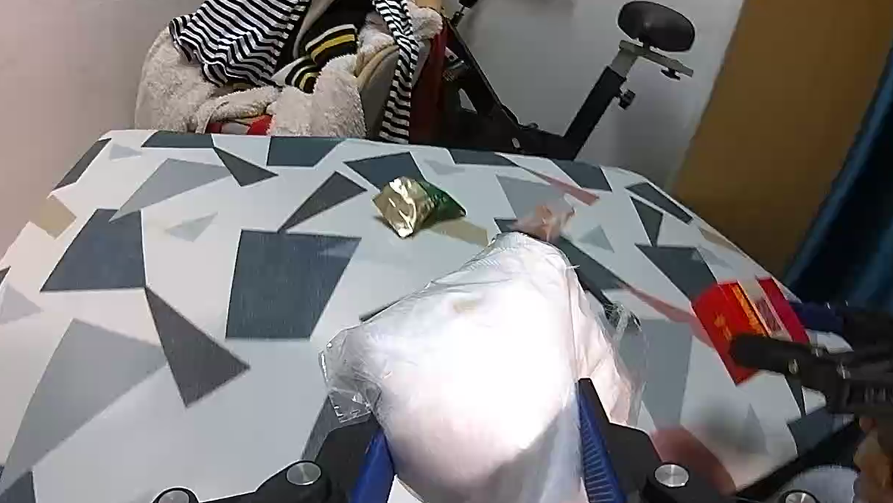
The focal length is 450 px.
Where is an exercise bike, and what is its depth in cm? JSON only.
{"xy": [658, 32], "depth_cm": 91.2}
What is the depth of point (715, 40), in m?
1.095
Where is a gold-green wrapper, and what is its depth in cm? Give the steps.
Pixel: (412, 205)
Edges: (408, 177), (426, 226)
Apparent size = √((426 − 408)² + (226 − 177)²) = 52 px
True size ≈ 5.6 cm
Distance from the camera = focal length × true size ÷ apparent size = 450 × 5.6 ÷ 52 = 48.5 cm
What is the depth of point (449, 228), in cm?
47.8
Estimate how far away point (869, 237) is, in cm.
58.6
